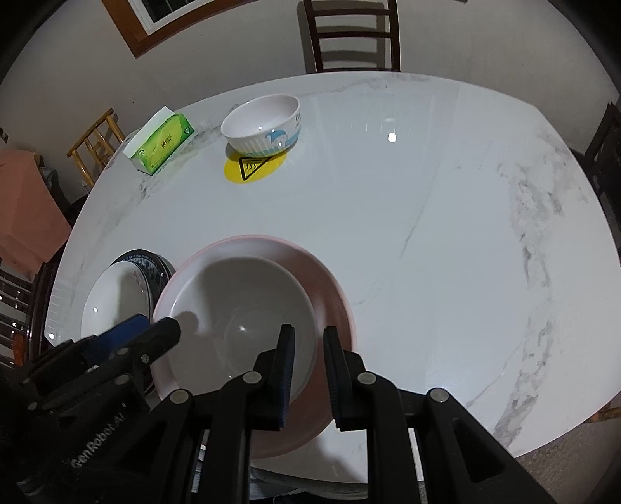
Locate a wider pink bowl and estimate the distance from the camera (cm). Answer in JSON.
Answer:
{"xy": [330, 287], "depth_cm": 13.8}

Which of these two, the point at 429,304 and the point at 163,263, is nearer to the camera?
the point at 429,304

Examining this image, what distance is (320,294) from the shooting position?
5.53 inches

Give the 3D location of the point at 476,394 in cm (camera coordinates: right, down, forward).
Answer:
(15.8, 11.7, 15.6)

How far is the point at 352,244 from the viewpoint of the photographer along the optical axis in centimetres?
23.9

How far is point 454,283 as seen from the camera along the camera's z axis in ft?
0.660

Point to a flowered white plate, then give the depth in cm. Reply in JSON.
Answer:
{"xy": [112, 302], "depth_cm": 25.8}

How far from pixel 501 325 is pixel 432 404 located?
7.52 inches

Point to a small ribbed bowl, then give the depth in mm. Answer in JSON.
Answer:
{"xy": [264, 124], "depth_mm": 324}

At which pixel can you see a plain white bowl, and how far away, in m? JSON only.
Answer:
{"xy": [240, 302], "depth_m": 0.180}

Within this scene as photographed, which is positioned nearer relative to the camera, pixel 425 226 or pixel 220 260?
pixel 220 260

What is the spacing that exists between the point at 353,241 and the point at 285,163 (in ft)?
0.507

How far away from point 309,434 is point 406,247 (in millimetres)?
191

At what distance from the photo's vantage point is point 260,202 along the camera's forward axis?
28.4 centimetres

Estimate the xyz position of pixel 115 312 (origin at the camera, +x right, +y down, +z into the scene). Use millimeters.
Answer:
(-276, 64, 258)

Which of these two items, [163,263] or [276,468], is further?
[163,263]

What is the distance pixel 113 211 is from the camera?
37.5 cm

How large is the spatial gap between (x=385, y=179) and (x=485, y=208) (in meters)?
0.134

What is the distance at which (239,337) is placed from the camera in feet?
0.602

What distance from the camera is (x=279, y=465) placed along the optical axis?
0.166m

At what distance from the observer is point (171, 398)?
62 mm
